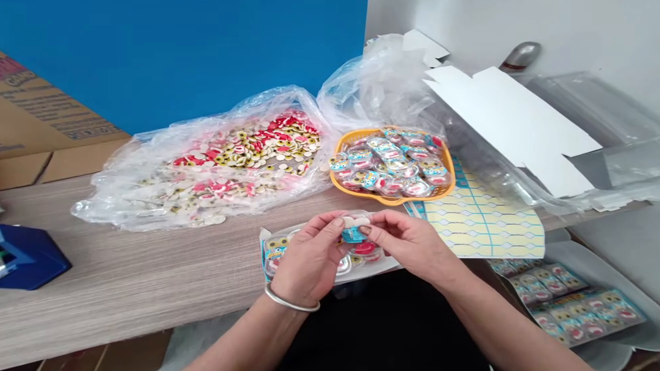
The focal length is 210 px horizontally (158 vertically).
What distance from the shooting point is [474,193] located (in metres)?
0.463

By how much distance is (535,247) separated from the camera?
16.01 inches

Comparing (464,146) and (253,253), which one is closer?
(253,253)

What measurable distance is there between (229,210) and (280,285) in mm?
296

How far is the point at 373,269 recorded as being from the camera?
0.336 meters

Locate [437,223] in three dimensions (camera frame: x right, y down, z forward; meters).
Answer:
(0.220, 0.102, 0.422)

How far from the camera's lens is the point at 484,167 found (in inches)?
16.86

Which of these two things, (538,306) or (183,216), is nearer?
(183,216)

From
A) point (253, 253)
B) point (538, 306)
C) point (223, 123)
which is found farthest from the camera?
point (538, 306)

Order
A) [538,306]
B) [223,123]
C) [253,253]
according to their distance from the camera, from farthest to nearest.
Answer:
[538,306] > [223,123] > [253,253]

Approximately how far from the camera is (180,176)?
0.493 m

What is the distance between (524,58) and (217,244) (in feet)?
3.157

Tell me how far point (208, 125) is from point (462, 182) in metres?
0.598

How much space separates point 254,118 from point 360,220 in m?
0.416

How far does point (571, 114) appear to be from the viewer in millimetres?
400

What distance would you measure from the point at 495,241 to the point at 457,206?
110mm

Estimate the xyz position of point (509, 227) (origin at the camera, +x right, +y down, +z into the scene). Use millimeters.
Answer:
(366, 113, 412)

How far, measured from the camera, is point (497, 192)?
43.6 cm

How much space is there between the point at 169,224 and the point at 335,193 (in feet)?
1.154

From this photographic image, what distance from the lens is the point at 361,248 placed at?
0.279 meters

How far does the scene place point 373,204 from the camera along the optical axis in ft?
1.501

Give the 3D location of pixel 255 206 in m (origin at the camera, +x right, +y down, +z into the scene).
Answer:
(-0.156, 0.059, 0.454)
